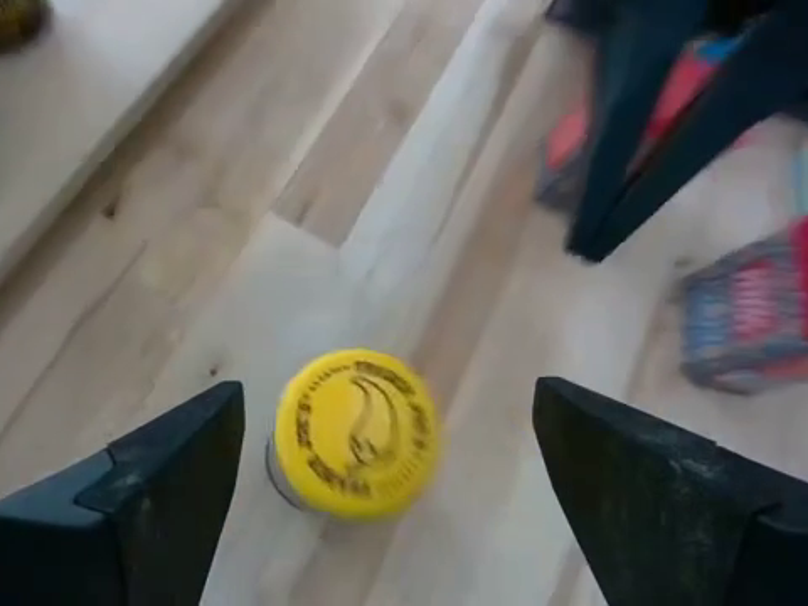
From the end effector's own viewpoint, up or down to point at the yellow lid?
Down
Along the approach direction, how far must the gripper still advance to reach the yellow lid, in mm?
38mm
